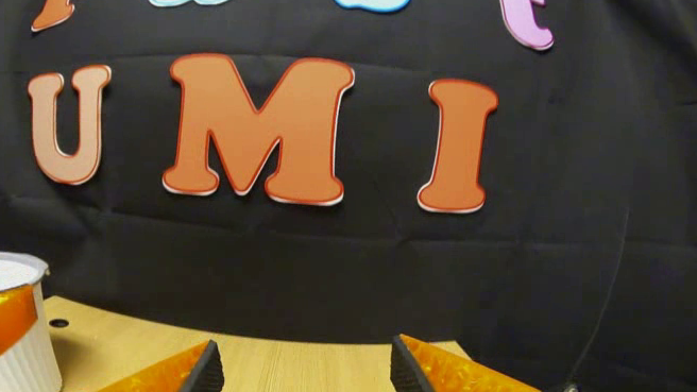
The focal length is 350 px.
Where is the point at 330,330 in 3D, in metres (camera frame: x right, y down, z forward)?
(-0.033, 0.376, 0.779)

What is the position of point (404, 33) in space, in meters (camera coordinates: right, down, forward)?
(0.136, -0.403, 0.669)

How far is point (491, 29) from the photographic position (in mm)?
687

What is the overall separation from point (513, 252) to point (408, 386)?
771 millimetres

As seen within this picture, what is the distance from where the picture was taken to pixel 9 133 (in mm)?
602

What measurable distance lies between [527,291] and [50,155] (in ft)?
4.37

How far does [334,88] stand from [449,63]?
276mm

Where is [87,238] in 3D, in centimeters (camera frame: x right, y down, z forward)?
(-66.3, 13.1, 68.2)

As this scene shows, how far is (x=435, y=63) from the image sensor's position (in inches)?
26.97

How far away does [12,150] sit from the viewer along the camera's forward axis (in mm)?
613

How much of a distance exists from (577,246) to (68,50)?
150.7 centimetres

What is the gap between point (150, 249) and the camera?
699mm

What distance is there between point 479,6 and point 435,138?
0.41 meters

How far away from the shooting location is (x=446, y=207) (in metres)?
0.73

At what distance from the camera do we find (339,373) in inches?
26.41

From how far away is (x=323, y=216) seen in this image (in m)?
0.72

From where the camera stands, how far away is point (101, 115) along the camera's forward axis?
2.062 feet

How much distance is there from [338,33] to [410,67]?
176 mm
